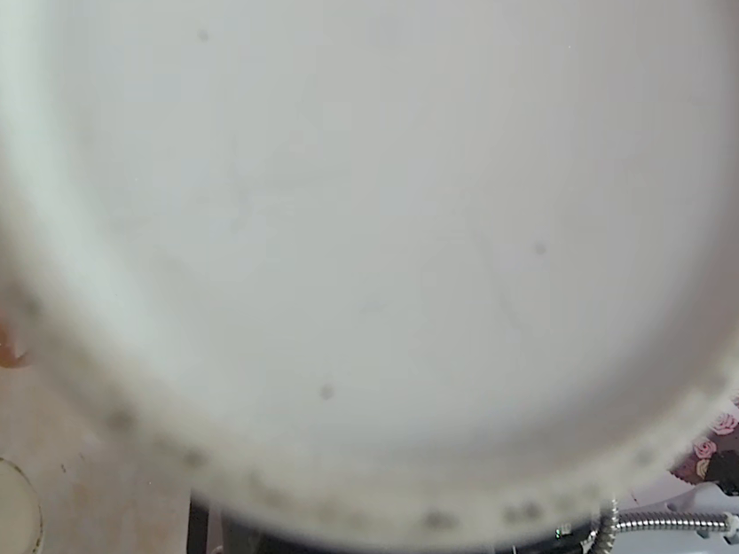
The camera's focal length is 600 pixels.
<question>Is the point at (6, 472) more than 600mm from where the picture was taken?</question>
<answer>no</answer>
<question>In the actual world, the point at (733, 507) is how far from the point at (6, 472)? [mm] A rough figure will do.</question>
<answer>414</answer>
<question>Depth estimate for the point at (733, 507), please. [mm] A rough figure will do.</question>
<answer>354</answer>
<question>How far is the point at (676, 503) from me, looking through this camera? [mm] A rough figure will do.</question>
<answer>363</answer>
<question>How far away from the viewer does the point at (54, 341) sit? [mm] A rough figure will do.</question>
<answer>57</answer>
<question>the depth at the point at (680, 522)? [mm] A rough figure will do.</question>
<answer>342</answer>
<question>Please determine how far apart the point at (54, 341) and the point at (680, 522) are. [mm] A rough figure will do.</question>
<answer>360</answer>
